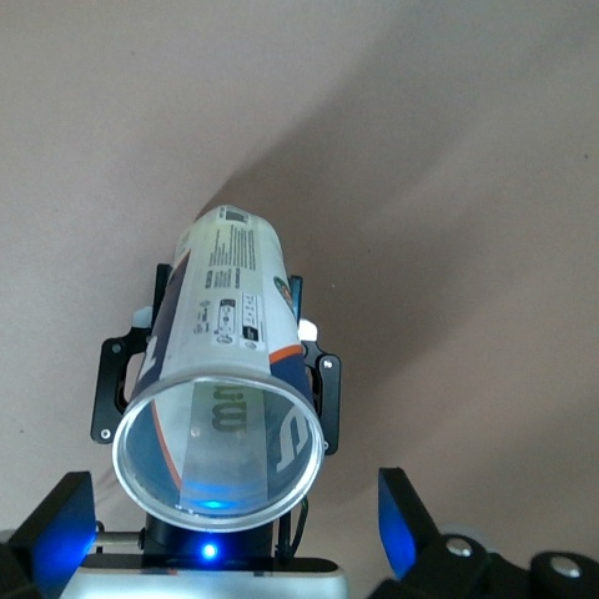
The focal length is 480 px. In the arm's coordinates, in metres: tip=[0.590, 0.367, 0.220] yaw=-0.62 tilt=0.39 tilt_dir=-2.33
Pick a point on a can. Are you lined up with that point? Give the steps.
Can: at (245, 464)
Going straight down, the gripper lands at: (248, 385)
Offset right in the image ~ 0.000 m
Offset up in the image ~ -0.023 m
Image right, in the arm's axes = (cos(yaw), sin(yaw)) = (cos(-0.62), sin(-0.62)) = (0.814, -0.581)
Image up, in the arm's axes = (-sin(yaw), cos(yaw)) = (0.581, 0.814)
Move = offset right * image right + offset up * image up = 0.000 * (0.814, -0.581) + (-0.023) * (0.581, 0.814) = (-0.013, -0.019) m
New position = tip + move = (0.590, 0.367) + (-0.013, -0.019) = (0.577, 0.348) m
Length of the move = sqrt((-0.013)**2 + (-0.019)**2) = 0.023 m
Lined up (within 0.02 m)? 0.023 >= 0.02, so no
